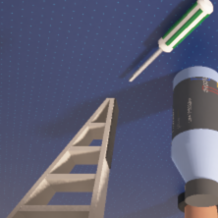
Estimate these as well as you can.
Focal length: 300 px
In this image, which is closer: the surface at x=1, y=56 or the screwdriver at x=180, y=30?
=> Going with the screwdriver at x=180, y=30.
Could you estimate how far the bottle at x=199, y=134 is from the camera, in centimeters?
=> 25.2 cm, roughly.
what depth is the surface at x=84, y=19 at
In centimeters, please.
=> I'd estimate 27.6 cm.
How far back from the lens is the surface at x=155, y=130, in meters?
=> I'd say 0.411 m.
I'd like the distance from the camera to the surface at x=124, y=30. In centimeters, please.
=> Looks like 27.8 cm.
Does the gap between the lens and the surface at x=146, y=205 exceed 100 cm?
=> no
